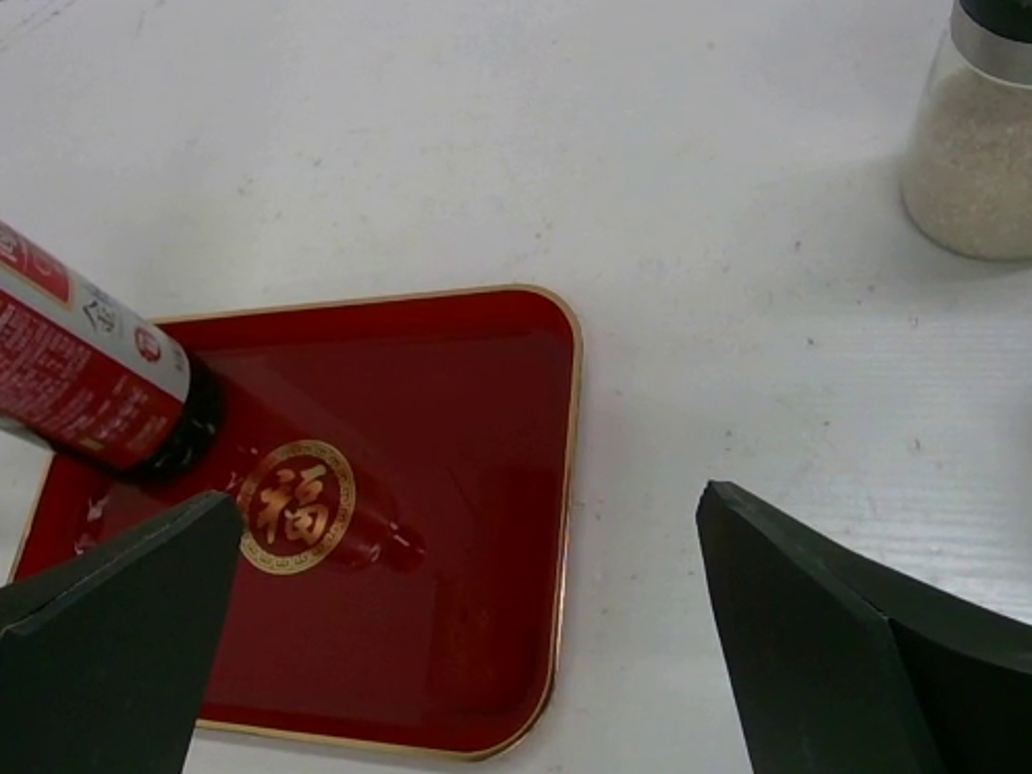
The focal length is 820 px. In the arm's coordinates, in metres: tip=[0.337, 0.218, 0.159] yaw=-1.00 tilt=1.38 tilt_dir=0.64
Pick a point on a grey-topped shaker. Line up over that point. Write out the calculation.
Grey-topped shaker: at (1030, 81)
Where the gripper would land: (628, 648)
Gap right in the picture ≈ 0.136 m
Gap up in the picture ≈ 0.119 m
Picture right, in the arm's axes = (cos(yaw), sin(yaw)) = (cos(-1.00), sin(-1.00)) = (0.540, -0.841)
Picture up, in the arm's axes = (-sin(yaw), cos(yaw)) = (0.841, 0.540)
Move = gap right × picture right + gap up × picture up = 0.136 × (0.540, -0.841) + 0.119 × (0.841, 0.540) = (0.174, -0.050) m
New position = tip + move = (0.337, 0.218) + (0.174, -0.050) = (0.511, 0.168) m
Distance to move = √(0.174² + (-0.050)²) = 0.181 m
Lined up already (within 0.02 m)? 0.181 ≥ 0.02, so no
